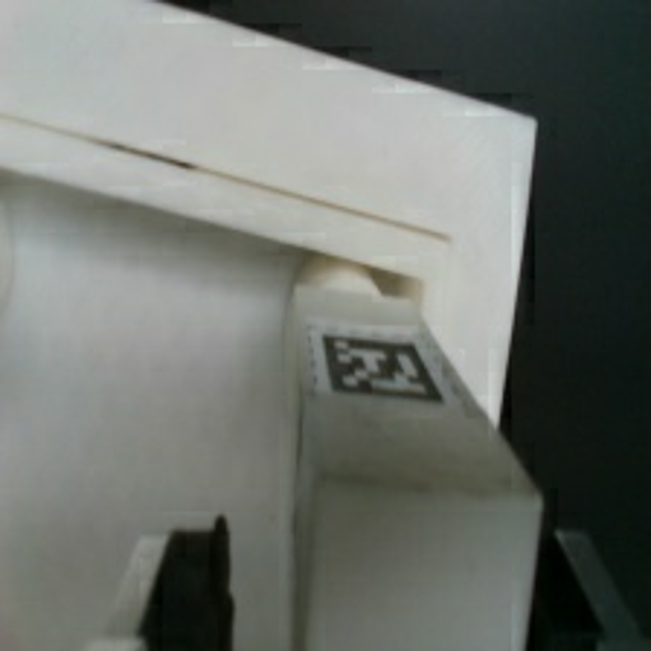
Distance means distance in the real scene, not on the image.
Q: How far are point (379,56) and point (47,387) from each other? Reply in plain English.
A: Estimated: 11.7 centimetres.
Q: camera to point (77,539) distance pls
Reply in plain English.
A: Point (77,539) sits about 15.0 centimetres away.
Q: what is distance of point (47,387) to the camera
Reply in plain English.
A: About 14.2 centimetres from the camera.
